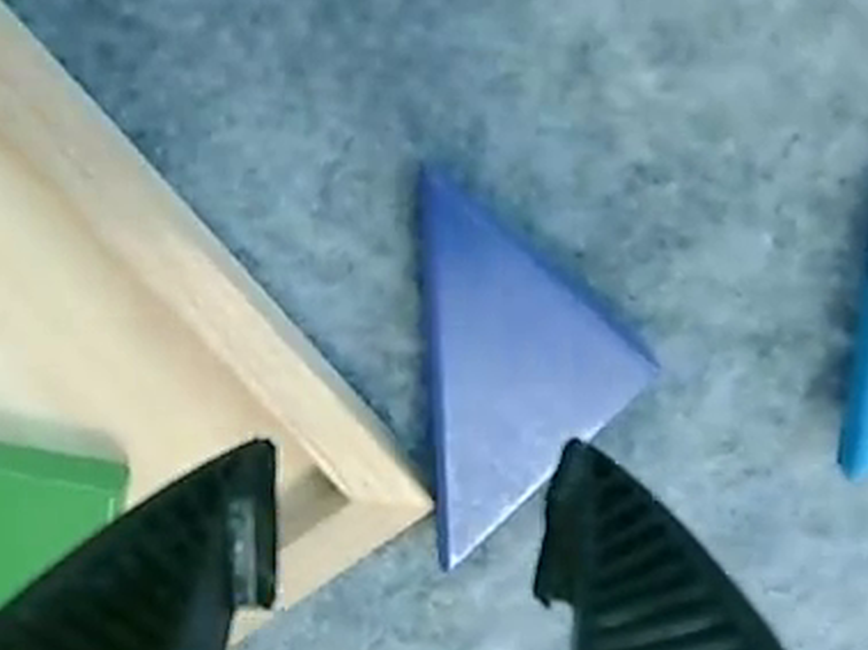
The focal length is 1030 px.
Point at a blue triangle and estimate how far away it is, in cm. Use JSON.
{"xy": [533, 361], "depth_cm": 15.3}
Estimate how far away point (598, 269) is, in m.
0.157
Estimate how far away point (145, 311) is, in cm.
15.7
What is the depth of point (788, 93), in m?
0.148
